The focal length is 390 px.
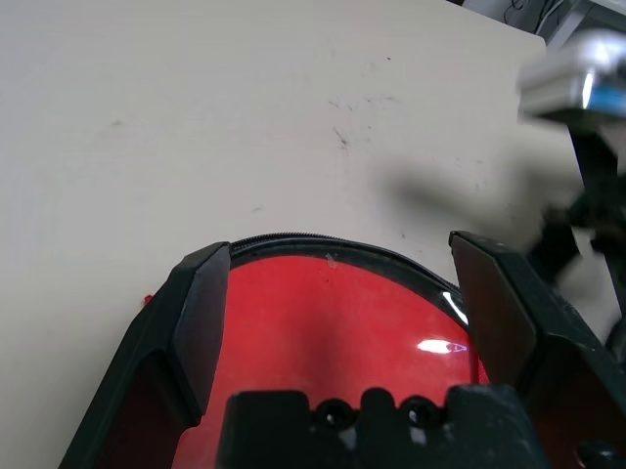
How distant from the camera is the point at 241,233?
0.227m

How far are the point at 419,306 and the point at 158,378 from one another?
0.163 meters

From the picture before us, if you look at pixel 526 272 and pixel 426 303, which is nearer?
pixel 526 272

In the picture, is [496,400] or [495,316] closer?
[496,400]

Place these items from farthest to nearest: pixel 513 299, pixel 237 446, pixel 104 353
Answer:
1. pixel 104 353
2. pixel 513 299
3. pixel 237 446

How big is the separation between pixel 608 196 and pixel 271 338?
0.186 m

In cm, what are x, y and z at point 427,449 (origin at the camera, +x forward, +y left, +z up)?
(5.4, -1.6, -3.0)

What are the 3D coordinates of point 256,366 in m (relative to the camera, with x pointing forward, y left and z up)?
(0.168, 0.025, -0.057)

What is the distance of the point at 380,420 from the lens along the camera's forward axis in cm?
5.8

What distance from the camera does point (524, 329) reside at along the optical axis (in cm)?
7.8

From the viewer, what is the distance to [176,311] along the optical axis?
0.083 m

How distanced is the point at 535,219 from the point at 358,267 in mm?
193

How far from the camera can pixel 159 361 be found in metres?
0.075

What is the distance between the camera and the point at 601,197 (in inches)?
7.92

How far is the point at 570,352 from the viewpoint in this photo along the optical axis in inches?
2.77

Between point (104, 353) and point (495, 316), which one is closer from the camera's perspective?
point (495, 316)

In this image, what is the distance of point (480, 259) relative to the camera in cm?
10.1

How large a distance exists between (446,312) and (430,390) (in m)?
0.048

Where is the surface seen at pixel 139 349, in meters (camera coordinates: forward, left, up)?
(0.074, 0.033, -0.022)

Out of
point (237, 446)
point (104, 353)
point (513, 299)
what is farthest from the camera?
point (104, 353)

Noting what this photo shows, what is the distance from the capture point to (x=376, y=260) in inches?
8.75
